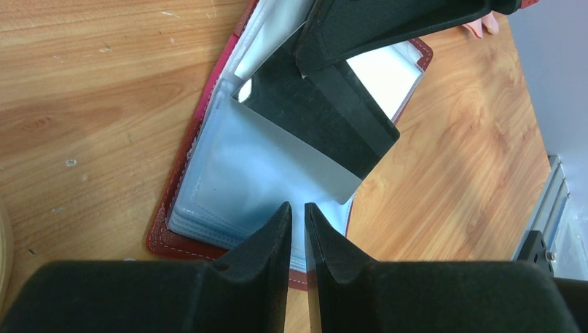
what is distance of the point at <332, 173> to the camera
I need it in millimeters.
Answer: 168 mm
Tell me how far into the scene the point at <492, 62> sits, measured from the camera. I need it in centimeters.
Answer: 38 cm
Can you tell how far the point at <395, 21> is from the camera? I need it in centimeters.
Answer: 13 cm
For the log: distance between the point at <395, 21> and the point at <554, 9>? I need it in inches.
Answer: 18 in
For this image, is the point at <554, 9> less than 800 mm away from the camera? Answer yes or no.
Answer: Yes
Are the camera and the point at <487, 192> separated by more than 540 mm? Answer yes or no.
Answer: No
